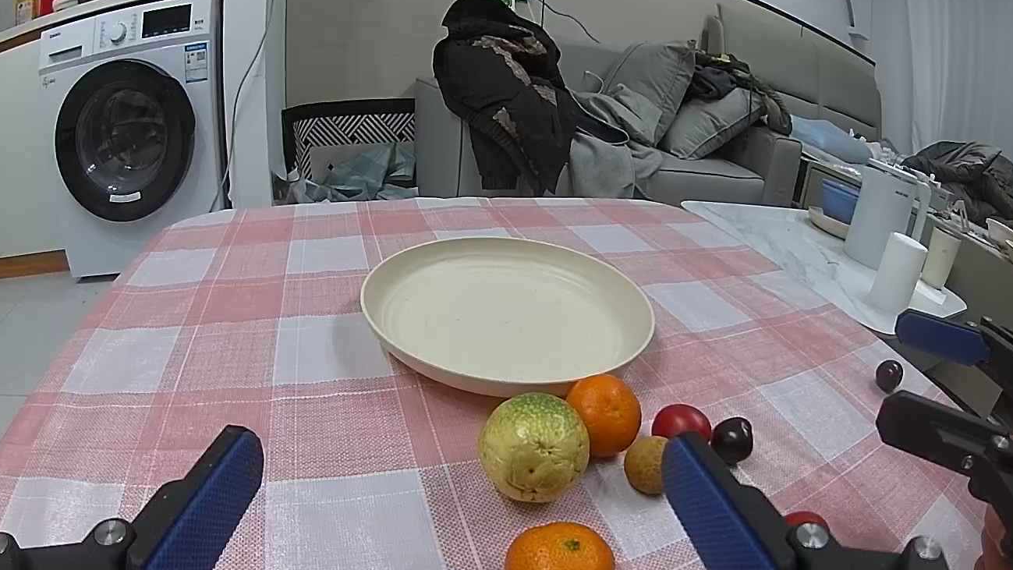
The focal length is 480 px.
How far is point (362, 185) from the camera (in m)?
2.09
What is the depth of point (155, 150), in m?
1.25
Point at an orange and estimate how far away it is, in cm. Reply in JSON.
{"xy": [558, 568], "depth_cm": 16.1}
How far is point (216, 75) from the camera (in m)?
1.20
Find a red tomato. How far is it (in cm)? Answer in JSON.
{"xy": [675, 420], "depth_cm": 25.0}
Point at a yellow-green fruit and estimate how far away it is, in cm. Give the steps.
Position in the image: (533, 444)
Opposite edges: (495, 484), (571, 407)
Size in pixels = √((571 - 495)² + (484 - 407)²) = 108 px
Physical size ≈ 5.1 cm
Distance from the camera = focal length × physical size / size in pixels = 480 × 5.1 / 108 = 22.7 cm
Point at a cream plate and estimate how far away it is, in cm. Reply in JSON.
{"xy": [484, 314], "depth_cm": 39.2}
